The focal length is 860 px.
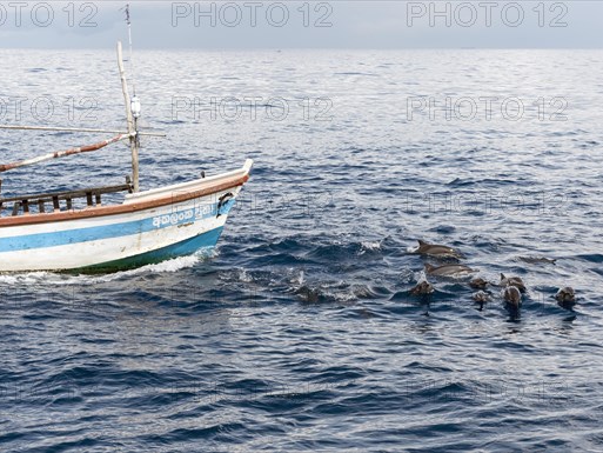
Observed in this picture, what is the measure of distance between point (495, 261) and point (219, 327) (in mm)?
9488

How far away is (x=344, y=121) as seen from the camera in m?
62.3

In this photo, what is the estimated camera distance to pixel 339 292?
2271cm

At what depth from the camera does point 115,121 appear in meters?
60.7

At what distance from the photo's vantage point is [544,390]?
670 inches

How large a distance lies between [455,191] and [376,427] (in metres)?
23.0

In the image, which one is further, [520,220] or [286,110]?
[286,110]

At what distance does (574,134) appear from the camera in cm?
5679

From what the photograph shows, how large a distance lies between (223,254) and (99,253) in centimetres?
418

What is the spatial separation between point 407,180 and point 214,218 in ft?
54.3

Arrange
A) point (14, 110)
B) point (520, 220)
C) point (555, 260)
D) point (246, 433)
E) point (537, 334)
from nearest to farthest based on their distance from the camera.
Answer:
point (246, 433), point (537, 334), point (555, 260), point (520, 220), point (14, 110)

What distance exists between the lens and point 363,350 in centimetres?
1903

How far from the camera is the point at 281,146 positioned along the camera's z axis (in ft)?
165

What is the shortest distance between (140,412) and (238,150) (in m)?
33.9

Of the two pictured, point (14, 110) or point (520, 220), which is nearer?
point (520, 220)

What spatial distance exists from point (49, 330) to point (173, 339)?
9.77 ft

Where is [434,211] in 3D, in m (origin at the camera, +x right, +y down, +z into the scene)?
(5.10, -0.59, 33.00)

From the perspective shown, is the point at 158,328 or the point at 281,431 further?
the point at 158,328

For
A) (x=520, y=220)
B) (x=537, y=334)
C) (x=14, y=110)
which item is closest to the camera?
(x=537, y=334)

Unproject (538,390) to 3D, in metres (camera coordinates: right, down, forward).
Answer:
(4.69, 3.23, 17.02)

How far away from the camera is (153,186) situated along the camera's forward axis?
37644mm

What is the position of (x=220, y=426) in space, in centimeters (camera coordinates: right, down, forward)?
(-146, 360, 1545)

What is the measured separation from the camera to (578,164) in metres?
44.1
